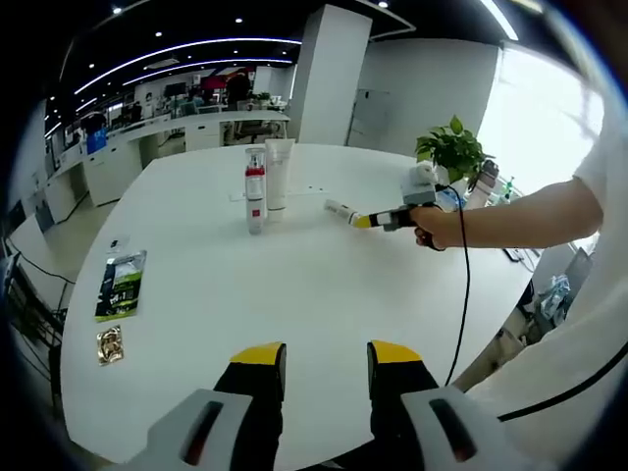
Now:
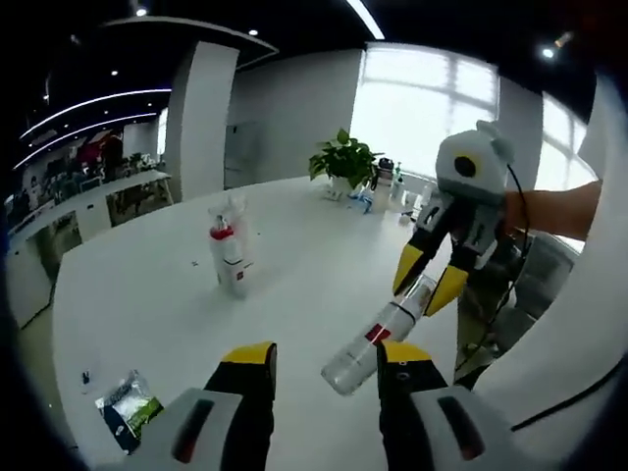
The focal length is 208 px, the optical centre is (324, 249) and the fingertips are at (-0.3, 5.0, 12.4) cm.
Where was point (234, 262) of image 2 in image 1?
[252, 199]
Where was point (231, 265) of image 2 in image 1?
[249, 201]
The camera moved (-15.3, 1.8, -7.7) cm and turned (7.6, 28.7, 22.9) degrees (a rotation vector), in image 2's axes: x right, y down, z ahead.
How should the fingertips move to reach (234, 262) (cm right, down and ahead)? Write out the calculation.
In image 1: (252, 199)
Lens distortion: small
Without the rotation = (252, 199) rotated by (-7.6, -28.7, -22.9) degrees = (84, 284)
Disparity in x = 84 - 234 = -150 px
Pixels from centre = 84 - 324 = -240 px
Depth = (focal length * move right - pixels from centre * move ahead) / disparity = (208 * (-15.3) - (-240) * (-7.7)) / (-150) = (-3182.4 - 1848) / (-150) = -5030.4 / (-150) = 33.5 cm
Right of the camera: about -15.6 cm
Down from the camera: about 2.3 cm
Offset = (right, down, depth) - fingertips = (-15.6, 2.3, 33.5) - (-0.3, 5.0, 12.4) = (-15.3, -2.7, 21.1) cm
Between the fingers? no
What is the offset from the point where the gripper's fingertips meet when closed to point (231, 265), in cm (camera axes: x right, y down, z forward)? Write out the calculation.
In image 1: (249, 201)
Lens distortion: small
Without the rotation = (249, 201) rotated by (-7.6, -28.7, -22.9) degrees = (79, 288)
Disparity in x = 79 - 231 = -152 px
Pixels from centre = 79 - 324 = -245 px
Depth = (focal length * move right - pixels from centre * move ahead) / disparity = (208 * (-15.3) - (-245) * (-7.7)) / (-152) = (-3182.4 - 1886.5) / (-152) = -5068.9 / (-152) = 33.3 cm
Right of the camera: about -16.1 cm
Down from the camera: about 2.8 cm
Offset = (right, down, depth) - fingertips = (-16.1, 2.8, 33.3) - (-0.3, 5.0, 12.4) = (-15.8, -2.2, 20.9) cm
Between the fingers? no
